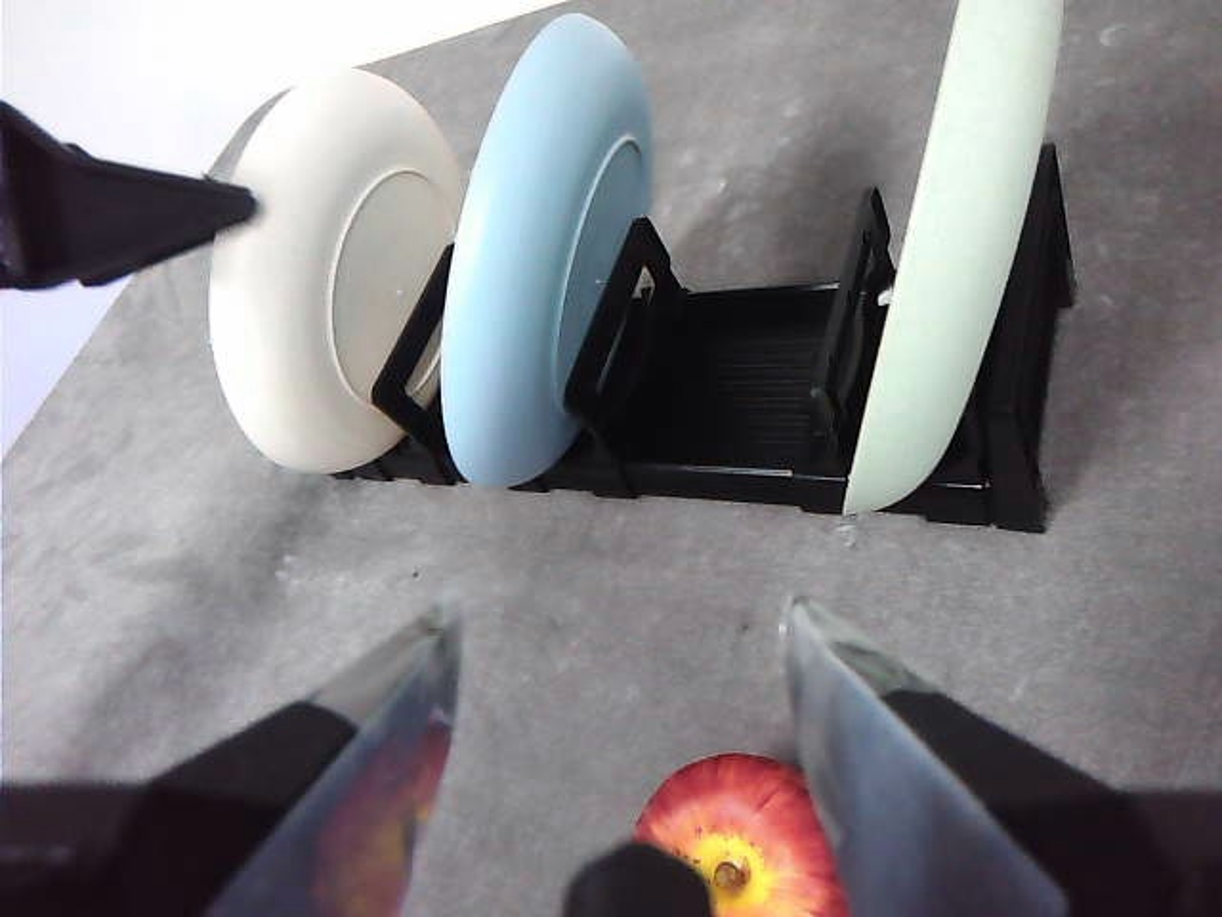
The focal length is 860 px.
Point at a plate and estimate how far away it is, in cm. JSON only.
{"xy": [350, 170], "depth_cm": 39.1}
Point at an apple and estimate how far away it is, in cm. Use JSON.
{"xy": [736, 816], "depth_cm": 25.2}
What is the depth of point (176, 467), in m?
0.631
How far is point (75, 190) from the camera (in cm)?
30.9
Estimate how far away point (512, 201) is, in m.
0.277
